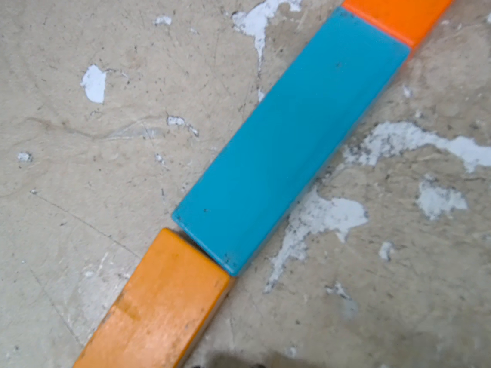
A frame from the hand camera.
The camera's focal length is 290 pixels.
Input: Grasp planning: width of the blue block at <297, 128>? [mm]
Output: That'd be about 29 mm.
